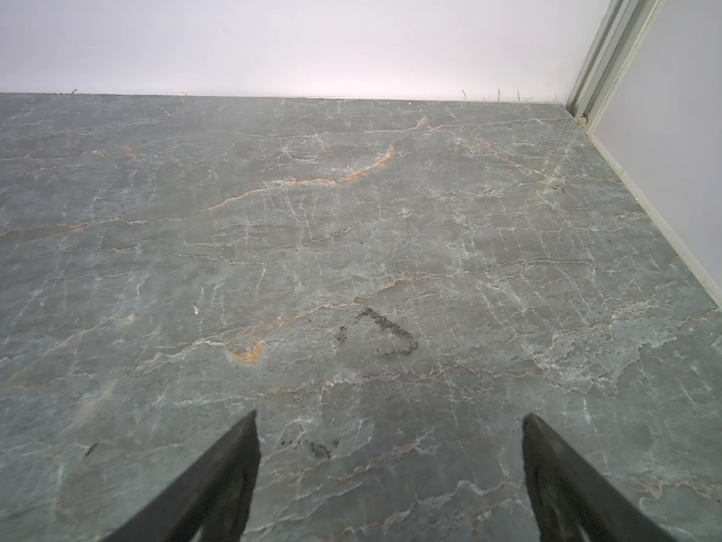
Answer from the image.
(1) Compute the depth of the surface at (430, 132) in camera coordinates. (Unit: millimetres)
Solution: Roughly 318 millimetres.
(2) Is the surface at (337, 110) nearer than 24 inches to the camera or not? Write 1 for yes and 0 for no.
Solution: 1
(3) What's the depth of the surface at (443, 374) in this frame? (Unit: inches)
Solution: I'd estimate 6.7 inches.
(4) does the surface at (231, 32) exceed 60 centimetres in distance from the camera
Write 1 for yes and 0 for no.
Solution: 0
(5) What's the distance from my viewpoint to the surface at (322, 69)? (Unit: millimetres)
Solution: I'd say 378 millimetres.
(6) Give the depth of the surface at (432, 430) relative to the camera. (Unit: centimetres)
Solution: The surface at (432, 430) sits about 15.5 centimetres away.
